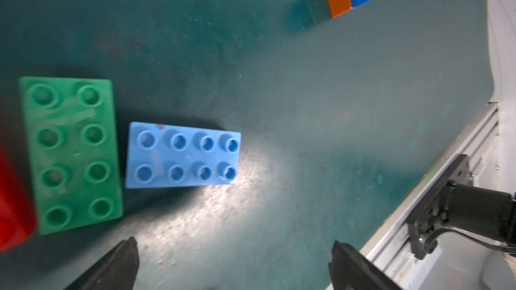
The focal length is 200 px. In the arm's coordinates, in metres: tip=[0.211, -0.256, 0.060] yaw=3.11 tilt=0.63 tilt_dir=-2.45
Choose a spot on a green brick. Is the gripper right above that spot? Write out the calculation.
Green brick: pixel (69, 112)
Going straight down, the gripper lands at: (200, 215)
Gap right in the picture ≈ -0.064 m
Gap up in the picture ≈ 0.063 m
Picture right, in the arm's axes = (cos(yaw), sin(yaw)) = (cos(3.11), sin(3.11)) = (-1.000, 0.032)
Picture up, in the arm's axes = (-sin(yaw), cos(yaw)) = (-0.032, -1.000)
Move = gap right × picture right + gap up × picture up = -0.064 × (-1.000, 0.032) + 0.063 × (-0.032, -1.000) = (0.062, -0.065) m
Target = tip + move = (0.211, -0.256) + (0.062, -0.065) = (0.273, -0.321) m
Length of the move = √(0.062² + (-0.065)²) = 0.090 m
Lined up (within 0.02 m)? 0.090 ≥ 0.02, so no
